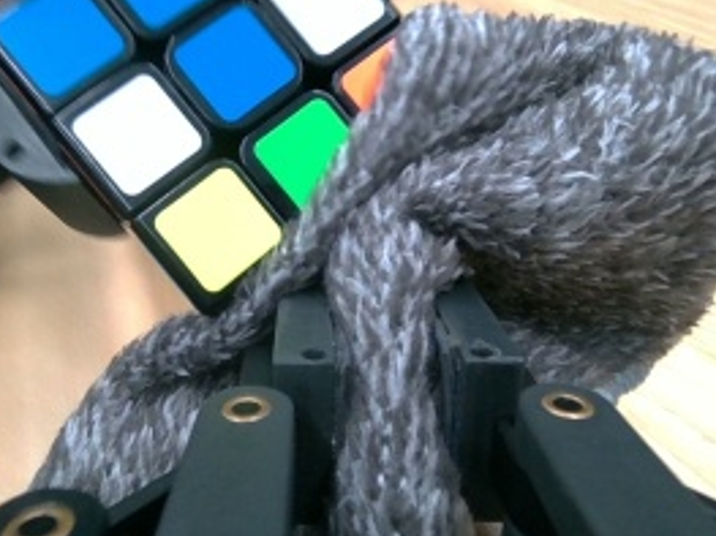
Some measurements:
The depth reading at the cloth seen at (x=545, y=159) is 0.08 metres.
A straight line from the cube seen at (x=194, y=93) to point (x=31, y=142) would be 0.03 metres long.
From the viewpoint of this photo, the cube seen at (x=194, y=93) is 0.12 metres away.
